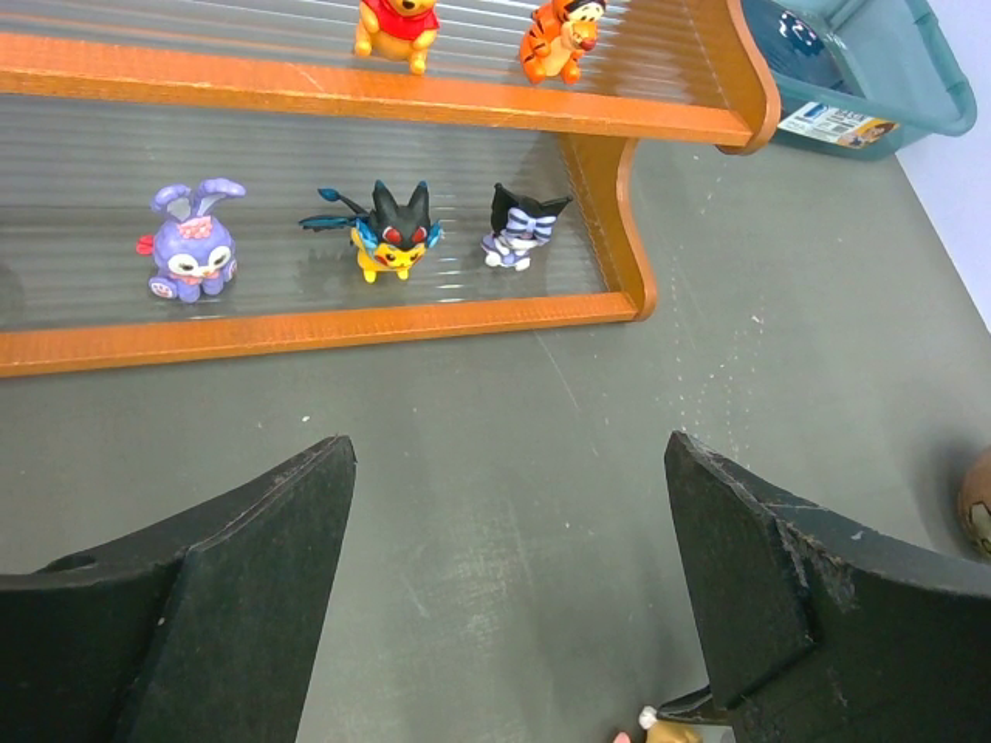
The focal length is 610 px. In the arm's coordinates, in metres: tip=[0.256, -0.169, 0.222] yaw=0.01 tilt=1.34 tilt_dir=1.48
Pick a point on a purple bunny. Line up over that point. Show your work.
Purple bunny: at (191, 246)
Spot straight below the gripper: (363, 562)
Error right in the image ≈ -0.106 m
Error up in the image ≈ 0.127 m
Image right, in the arm's axes = (cos(yaw), sin(yaw)) = (cos(0.01), sin(0.01)) = (1.000, 0.010)
Image up, in the arm's axes = (-sin(yaw), cos(yaw)) = (-0.010, 1.000)
Move = error right · image right + error up · image up = -0.106 · (1.000, 0.010) + 0.127 · (-0.010, 1.000) = (-0.107, 0.126) m
Goal = tip + move = (0.256, -0.169) + (-0.107, 0.126) = (0.149, -0.043) m
Length of the move = √((-0.107)² + 0.126²) = 0.165 m
Lined up before the move (within 0.02 m)? 0.165 ≥ 0.02, so no
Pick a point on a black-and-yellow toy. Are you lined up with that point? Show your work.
Black-and-yellow toy: at (394, 236)
Spot straight below the gripper: (363, 562)
Error right in the image ≈ -0.012 m (measured parallel to the ground, though from here the point appears right of the landing spot)
Error up in the image ≈ 0.155 m
Image right, in the arm's axes = (cos(yaw), sin(yaw)) = (cos(0.01), sin(0.01)) = (1.000, 0.010)
Image up, in the arm's axes = (-sin(yaw), cos(yaw)) = (-0.010, 1.000)
Move = error right · image right + error up · image up = -0.012 · (1.000, 0.010) + 0.155 · (-0.010, 1.000) = (-0.014, 0.155) m
Goal = tip + move = (0.256, -0.169) + (-0.014, 0.155) = (0.242, -0.014) m
Length of the move = √((-0.014)² + 0.155²) = 0.156 m
Lined up (within 0.02 m)? 0.156 ≥ 0.02, so no
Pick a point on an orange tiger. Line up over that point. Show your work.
Orange tiger: at (562, 31)
Spot straight below the gripper: (363, 562)
Error right in the image ≈ 0.032 m
Error up in the image ≈ 0.196 m
Image right, in the arm's axes = (cos(yaw), sin(yaw)) = (cos(0.01), sin(0.01)) = (1.000, 0.010)
Image up, in the arm's axes = (-sin(yaw), cos(yaw)) = (-0.010, 1.000)
Move = error right · image right + error up · image up = 0.032 · (1.000, 0.010) + 0.196 · (-0.010, 1.000) = (0.030, 0.196) m
Goal = tip + move = (0.256, -0.169) + (0.030, 0.196) = (0.286, 0.027) m
Length of the move = √(0.030² + 0.196²) = 0.198 m
Lined up before the move (within 0.02 m)? 0.198 ≥ 0.02, so no
